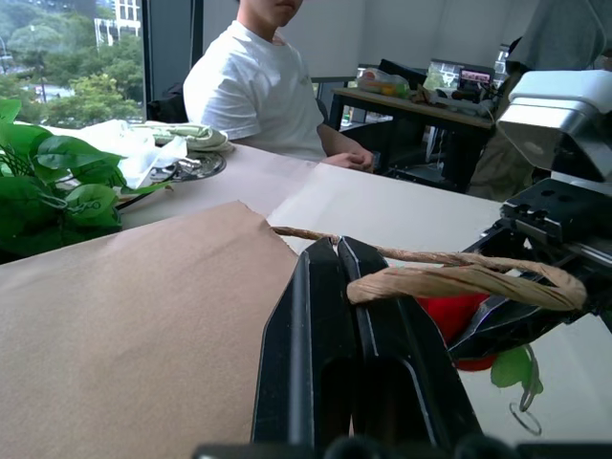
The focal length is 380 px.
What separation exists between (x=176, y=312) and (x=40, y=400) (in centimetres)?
5.4

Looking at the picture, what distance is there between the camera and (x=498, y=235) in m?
0.18

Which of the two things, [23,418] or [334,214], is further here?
[334,214]

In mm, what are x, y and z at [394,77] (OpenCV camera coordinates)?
(287, -529, 1280)

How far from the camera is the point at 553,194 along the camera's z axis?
17.2 centimetres

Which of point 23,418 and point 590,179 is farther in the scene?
point 590,179

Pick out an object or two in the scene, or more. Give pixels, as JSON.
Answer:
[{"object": "cord handle", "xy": [460, 276]}]

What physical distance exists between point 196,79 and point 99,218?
61.7 centimetres

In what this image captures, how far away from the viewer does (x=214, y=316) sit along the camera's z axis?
0.16m

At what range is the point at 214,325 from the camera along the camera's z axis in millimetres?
158

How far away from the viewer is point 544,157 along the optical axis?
164 mm

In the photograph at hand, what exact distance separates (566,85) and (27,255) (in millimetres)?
401

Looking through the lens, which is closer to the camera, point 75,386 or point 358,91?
point 75,386

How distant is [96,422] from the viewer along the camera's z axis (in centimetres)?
12.2

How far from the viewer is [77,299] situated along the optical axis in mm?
163

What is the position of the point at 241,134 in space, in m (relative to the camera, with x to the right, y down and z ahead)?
(-0.156, -0.223, 0.853)

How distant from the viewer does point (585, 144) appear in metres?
0.14

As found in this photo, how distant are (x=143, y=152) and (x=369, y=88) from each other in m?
0.93
